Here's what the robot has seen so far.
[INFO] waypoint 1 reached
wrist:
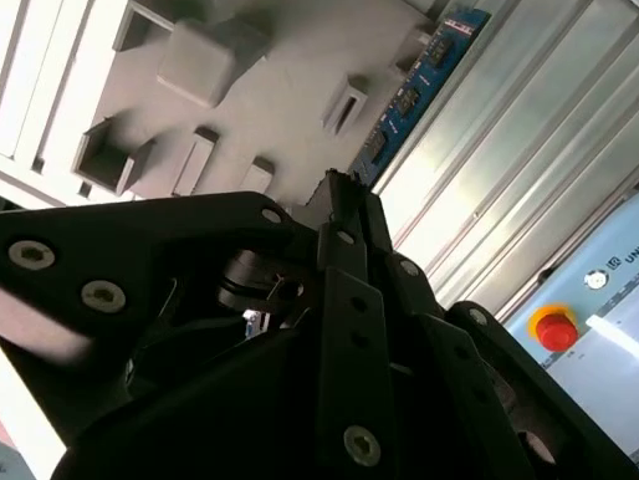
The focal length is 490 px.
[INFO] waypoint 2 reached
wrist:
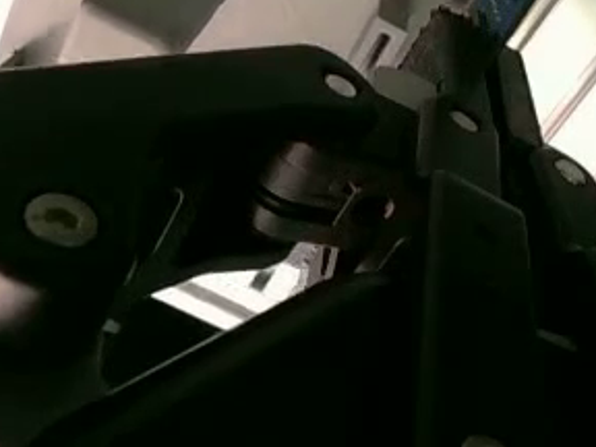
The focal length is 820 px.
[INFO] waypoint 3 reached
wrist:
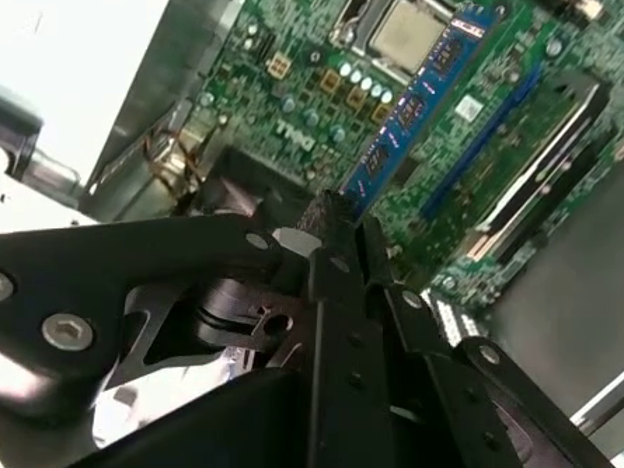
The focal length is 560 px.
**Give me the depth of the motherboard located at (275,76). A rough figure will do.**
336 millimeters.

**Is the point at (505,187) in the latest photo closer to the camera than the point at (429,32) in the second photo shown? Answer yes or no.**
No.

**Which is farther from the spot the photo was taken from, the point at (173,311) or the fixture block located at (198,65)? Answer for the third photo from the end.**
The fixture block located at (198,65).

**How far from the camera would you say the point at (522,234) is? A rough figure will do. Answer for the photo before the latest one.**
98 millimeters.

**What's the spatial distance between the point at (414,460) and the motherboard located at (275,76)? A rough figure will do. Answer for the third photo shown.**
285 millimeters.

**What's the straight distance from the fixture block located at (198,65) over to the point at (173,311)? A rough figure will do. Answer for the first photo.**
137 millimeters.

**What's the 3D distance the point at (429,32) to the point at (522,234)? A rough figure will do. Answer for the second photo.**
69 millimeters.

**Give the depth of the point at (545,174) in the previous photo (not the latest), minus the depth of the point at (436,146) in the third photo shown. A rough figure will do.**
-228 millimeters.

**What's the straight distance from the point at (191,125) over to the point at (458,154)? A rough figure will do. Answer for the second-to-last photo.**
39 millimeters.

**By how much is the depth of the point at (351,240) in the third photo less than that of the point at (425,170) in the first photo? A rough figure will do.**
232 millimeters.

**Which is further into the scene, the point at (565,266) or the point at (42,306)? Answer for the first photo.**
The point at (565,266).

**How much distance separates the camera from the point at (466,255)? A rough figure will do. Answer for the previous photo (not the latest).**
90 millimeters.

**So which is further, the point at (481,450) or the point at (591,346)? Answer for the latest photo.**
The point at (591,346).

